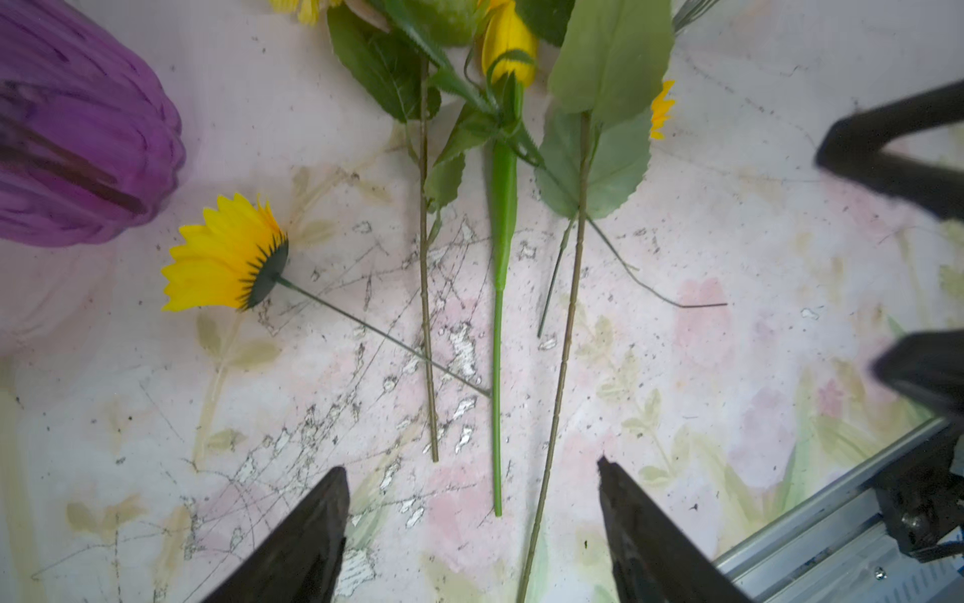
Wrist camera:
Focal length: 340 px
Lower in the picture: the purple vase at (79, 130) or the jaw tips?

In the picture, the jaw tips appear lower than the purple vase at (79, 130).

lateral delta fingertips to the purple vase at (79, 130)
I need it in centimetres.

From here, 16.3 cm to the left.

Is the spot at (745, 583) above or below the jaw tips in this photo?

The spot at (745, 583) appears below the jaw tips in the photo.

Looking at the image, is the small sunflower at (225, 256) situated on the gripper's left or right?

That's left.

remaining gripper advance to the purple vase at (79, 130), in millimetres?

Still 90 mm.

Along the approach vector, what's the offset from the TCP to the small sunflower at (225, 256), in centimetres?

That'd be 9.1 cm.

